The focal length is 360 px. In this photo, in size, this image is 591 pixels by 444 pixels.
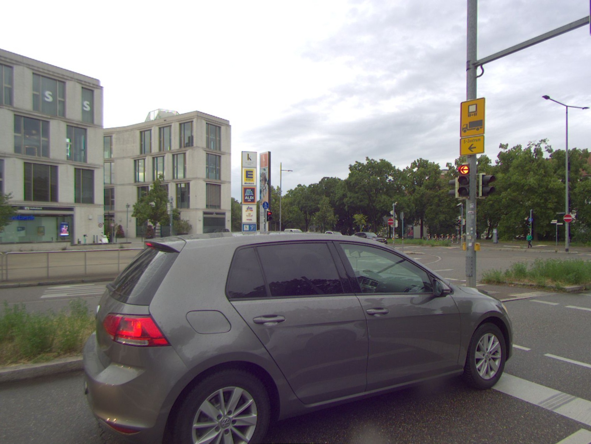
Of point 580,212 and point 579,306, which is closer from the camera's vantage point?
point 579,306

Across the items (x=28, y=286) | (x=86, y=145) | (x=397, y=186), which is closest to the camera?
(x=28, y=286)

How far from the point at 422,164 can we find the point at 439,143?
6809 cm

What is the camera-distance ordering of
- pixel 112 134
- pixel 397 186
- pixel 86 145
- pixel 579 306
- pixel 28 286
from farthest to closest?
pixel 397 186 → pixel 112 134 → pixel 86 145 → pixel 28 286 → pixel 579 306

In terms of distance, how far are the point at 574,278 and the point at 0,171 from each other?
39.9m

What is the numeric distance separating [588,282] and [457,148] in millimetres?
5381

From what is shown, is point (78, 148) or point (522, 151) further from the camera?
point (522, 151)

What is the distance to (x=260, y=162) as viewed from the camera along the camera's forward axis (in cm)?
4027

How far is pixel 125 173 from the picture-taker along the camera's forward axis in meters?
55.3

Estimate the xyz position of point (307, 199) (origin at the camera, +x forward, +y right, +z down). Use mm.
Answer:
(70723, 2344, -4106)

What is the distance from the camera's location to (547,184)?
4579 cm

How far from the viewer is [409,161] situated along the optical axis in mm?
73518

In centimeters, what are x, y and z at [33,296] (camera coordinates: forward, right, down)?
(898, -650, 177)

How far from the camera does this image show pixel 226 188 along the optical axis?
2075 inches

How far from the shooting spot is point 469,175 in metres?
56.0

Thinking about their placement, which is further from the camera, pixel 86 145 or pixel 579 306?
pixel 86 145

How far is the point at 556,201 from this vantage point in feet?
168

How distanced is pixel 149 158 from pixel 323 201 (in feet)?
89.0

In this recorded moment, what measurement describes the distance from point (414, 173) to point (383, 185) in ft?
36.1

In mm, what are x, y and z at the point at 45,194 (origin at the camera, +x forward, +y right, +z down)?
(34086, -23492, -2526)

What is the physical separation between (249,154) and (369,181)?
26120mm

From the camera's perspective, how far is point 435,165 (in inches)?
2408

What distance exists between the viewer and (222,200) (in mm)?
51974
